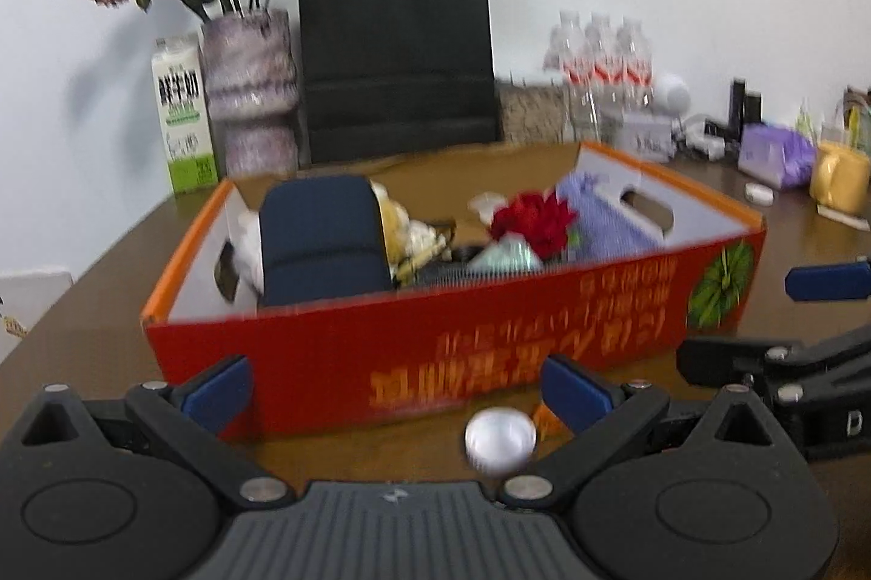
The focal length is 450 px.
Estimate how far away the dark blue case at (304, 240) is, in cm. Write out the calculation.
Physical size ≈ 6.9 cm
Edge pixels: (261, 246), (382, 230)
Size in the image = √((382 − 261)² + (246 − 230)²) = 122 px
Distance = focal length × physical size / size in the image = 450 × 6.9 / 122 = 25.5 cm
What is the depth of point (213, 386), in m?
0.112
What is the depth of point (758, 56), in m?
0.668
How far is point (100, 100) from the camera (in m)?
0.647
